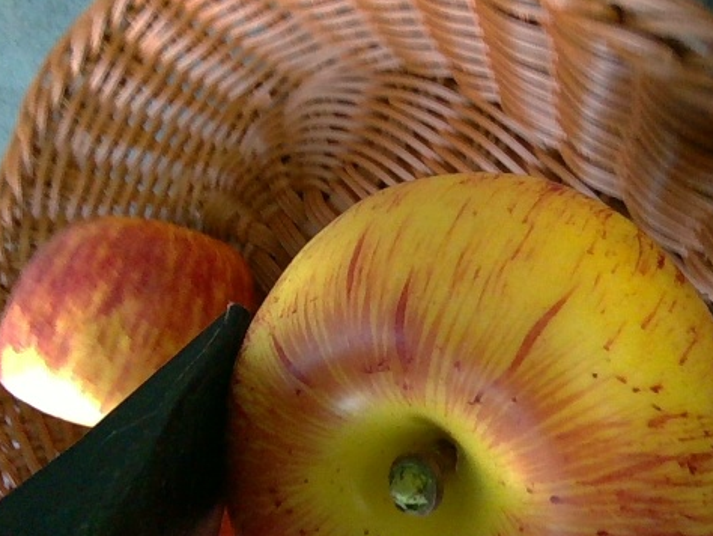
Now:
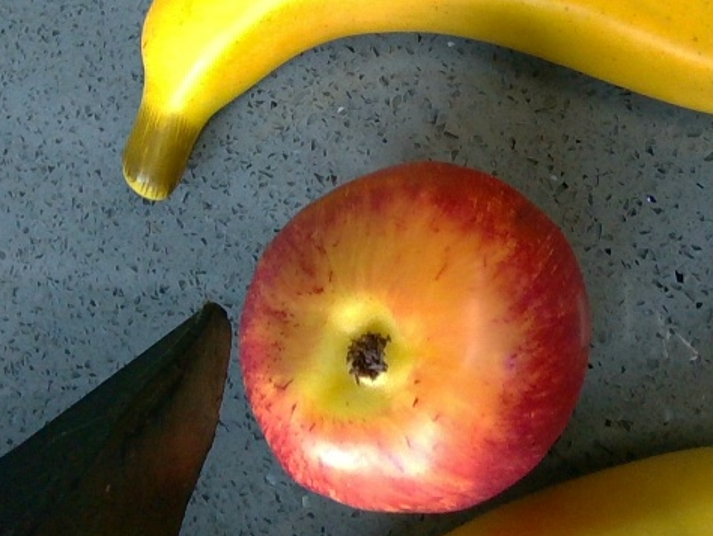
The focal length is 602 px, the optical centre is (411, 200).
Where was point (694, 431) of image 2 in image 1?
out of view
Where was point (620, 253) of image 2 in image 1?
out of view
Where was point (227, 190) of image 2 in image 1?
out of view
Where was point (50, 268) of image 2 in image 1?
out of view
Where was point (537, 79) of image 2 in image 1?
out of view
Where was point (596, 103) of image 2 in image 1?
out of view
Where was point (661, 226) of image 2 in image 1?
out of view
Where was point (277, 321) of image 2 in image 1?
moved
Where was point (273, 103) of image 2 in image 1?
out of view
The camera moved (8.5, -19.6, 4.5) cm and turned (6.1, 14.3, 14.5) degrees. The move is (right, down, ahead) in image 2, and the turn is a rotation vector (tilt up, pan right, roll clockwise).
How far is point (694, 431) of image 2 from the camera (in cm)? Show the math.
Same point in image 1: out of view, so can't triangulate
Estimated depth ~ 14.2 cm
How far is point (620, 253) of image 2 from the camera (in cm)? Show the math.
Same point in image 1: out of view, so can't triangulate
Estimated depth ~ 15.4 cm
